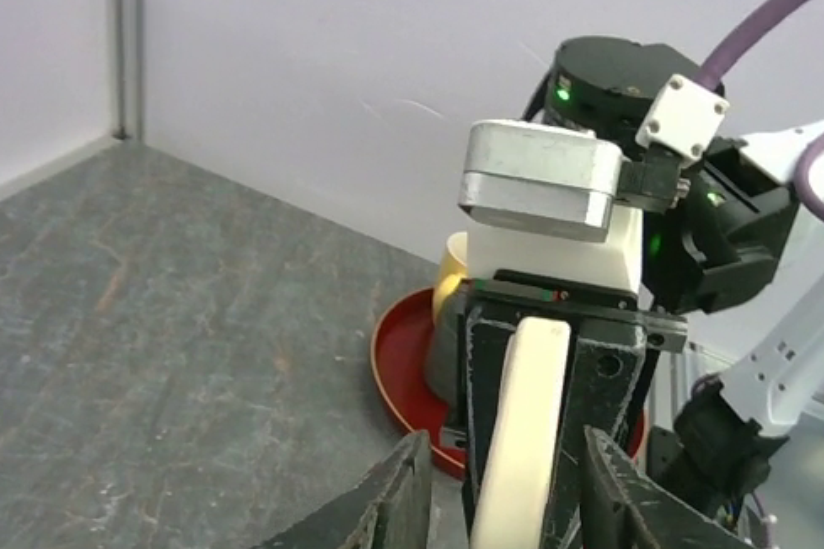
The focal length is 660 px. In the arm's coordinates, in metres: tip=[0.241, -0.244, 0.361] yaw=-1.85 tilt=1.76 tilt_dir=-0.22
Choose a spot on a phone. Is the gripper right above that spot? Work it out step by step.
Phone: at (511, 507)
Spot straight below the gripper: (504, 439)
Offset right in the image ≈ -0.002 m
Offset up in the image ≈ -0.030 m
Image right, in the arm's axes = (cos(yaw), sin(yaw)) = (cos(-1.85), sin(-1.85)) = (-0.276, -0.961)
Image up, in the arm's axes = (-sin(yaw), cos(yaw)) = (0.961, -0.276)
Move = offset right · image right + offset up · image up = -0.002 · (-0.276, -0.961) + (-0.030) · (0.961, -0.276) = (-0.028, 0.010) m
Target = tip + move = (0.241, -0.244) + (-0.028, 0.010) = (0.213, -0.234) m
Length of the move = √((-0.028)² + 0.010²) = 0.030 m
Lined up (within 0.02 m)? 0.030 ≥ 0.02, so no
